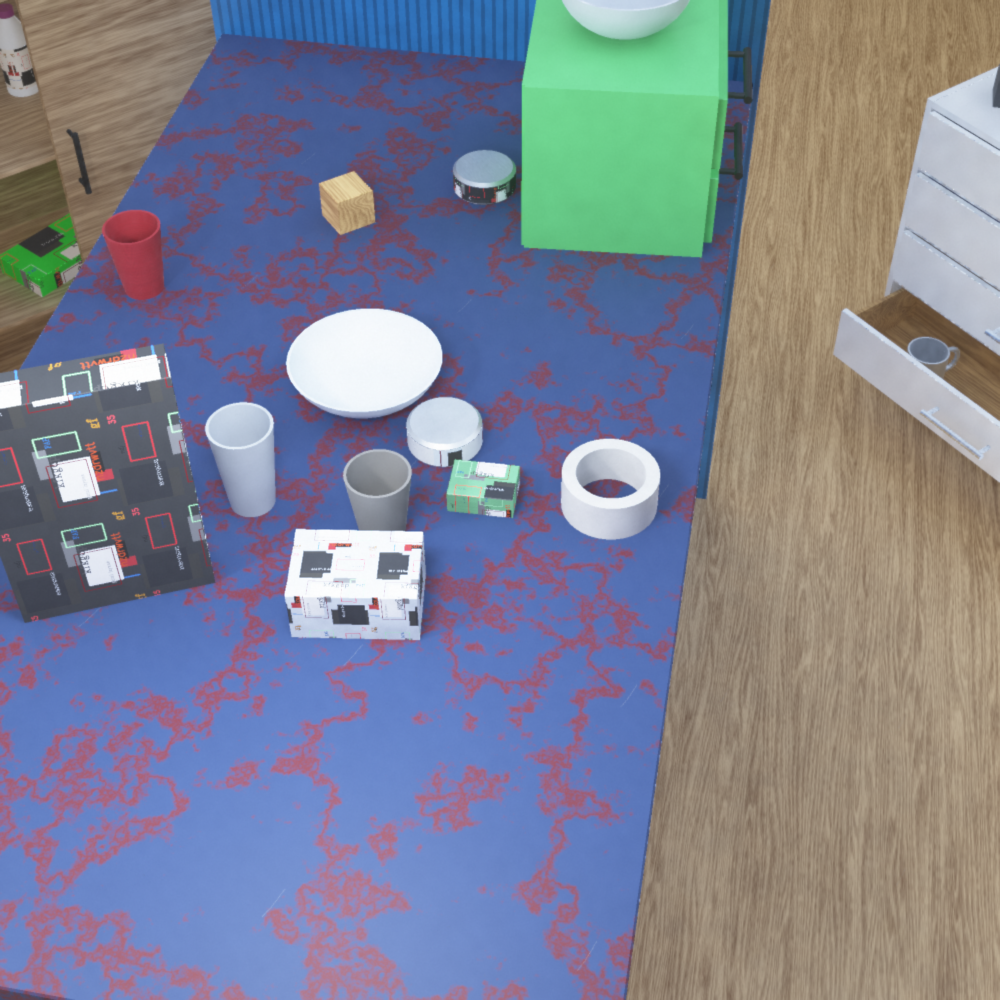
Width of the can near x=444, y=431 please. roughly 0.08m
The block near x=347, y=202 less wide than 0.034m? no
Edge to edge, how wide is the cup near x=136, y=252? roughly 0.06m
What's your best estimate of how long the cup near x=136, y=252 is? roughly 0.11m
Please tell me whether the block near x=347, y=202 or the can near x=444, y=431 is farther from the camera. the block
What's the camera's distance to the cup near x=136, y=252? roughly 1.87m
